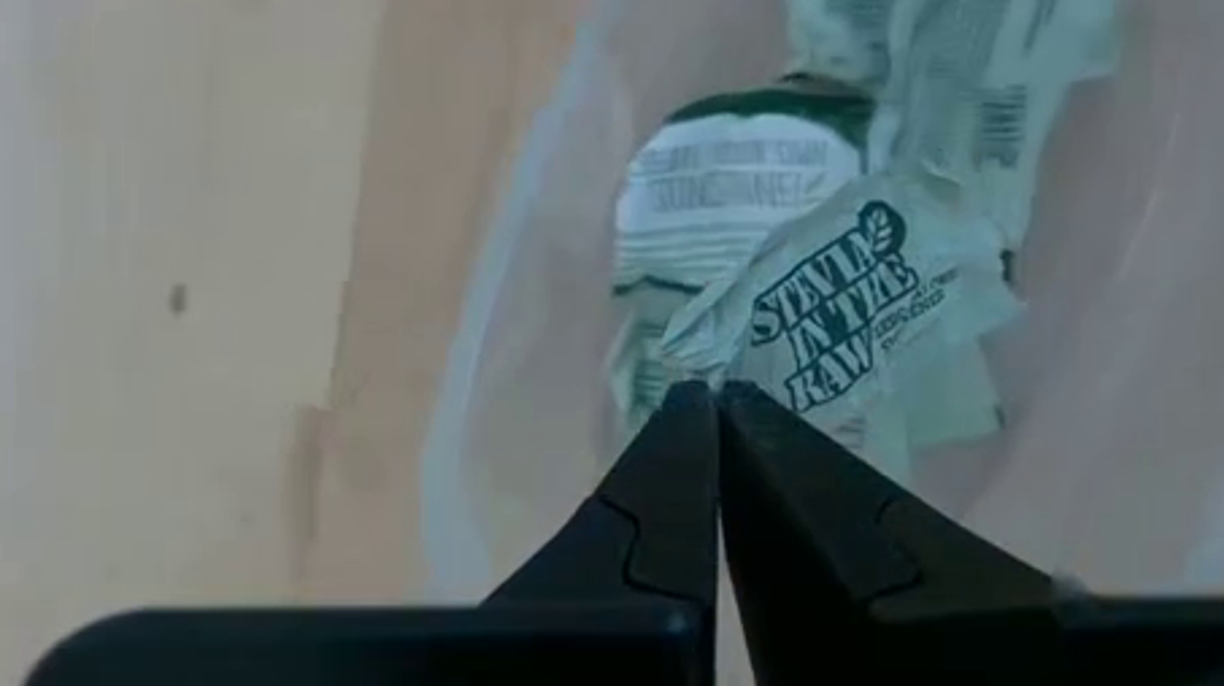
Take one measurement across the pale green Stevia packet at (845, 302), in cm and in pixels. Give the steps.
Actual size ~ 3.7 cm
Edge pixels: (760, 245), (946, 371)
Size in the image = sqrt((946 - 760)**2 + (371 - 245)**2) = 225 px
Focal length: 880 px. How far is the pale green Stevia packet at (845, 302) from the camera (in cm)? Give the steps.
Distance from the camera = focal length * actual size / size in the image = 880 * 3.7 / 225 = 14.5 cm
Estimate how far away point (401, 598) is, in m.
0.18
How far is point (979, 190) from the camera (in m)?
0.14
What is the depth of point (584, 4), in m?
0.16
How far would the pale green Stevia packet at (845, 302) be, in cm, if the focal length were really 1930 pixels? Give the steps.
Distance from the camera = focal length * actual size / size in the image = 1930 * 3.7 / 225 = 31.7 cm
